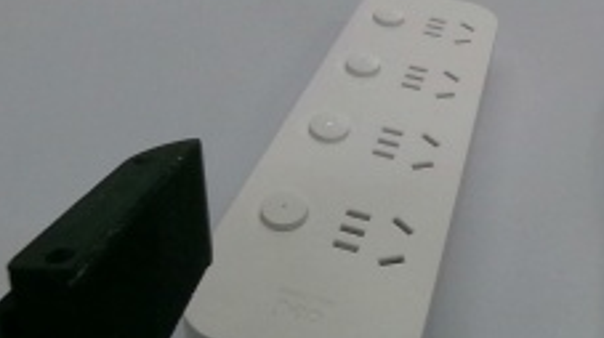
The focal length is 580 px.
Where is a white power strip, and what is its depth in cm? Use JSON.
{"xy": [312, 299], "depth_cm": 15.8}
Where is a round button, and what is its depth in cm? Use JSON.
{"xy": [283, 211], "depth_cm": 17.6}
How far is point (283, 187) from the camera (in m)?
0.19
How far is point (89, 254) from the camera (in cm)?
6.7
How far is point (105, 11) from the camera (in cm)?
31.0
